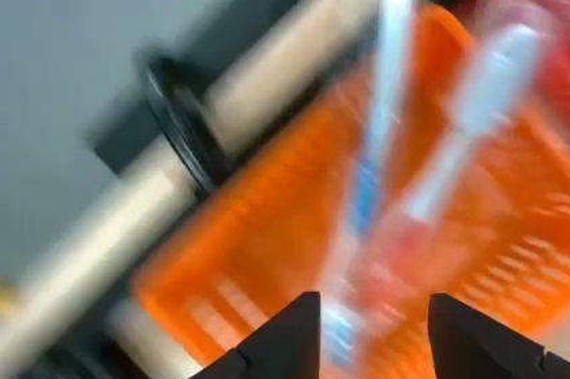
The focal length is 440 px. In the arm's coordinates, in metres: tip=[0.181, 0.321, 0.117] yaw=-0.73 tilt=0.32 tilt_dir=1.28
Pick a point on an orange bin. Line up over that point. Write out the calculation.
Orange bin: pixel (543, 232)
Going straight down, the gripper lands at: (388, 281)
Offset right in the picture: about 0.065 m
Offset up in the picture: about 0.019 m
Picture right, in the arm's axes = (cos(yaw), sin(yaw)) = (cos(-0.73), sin(-0.73)) = (0.745, -0.667)
Picture up, in the arm's axes = (-sin(yaw), cos(yaw)) = (0.667, 0.745)
Move = offset right * picture right + offset up * picture up = 0.065 * (0.745, -0.667) + 0.019 * (0.667, 0.745) = (0.061, -0.029) m
Target = tip + move = (0.181, 0.321) + (0.061, -0.029) = (0.242, 0.292) m
Distance to move = sqrt(0.061^2 + (-0.029)^2) = 0.068 m
Already lined up (within 0.02 m)? 0.068 >= 0.02, so no
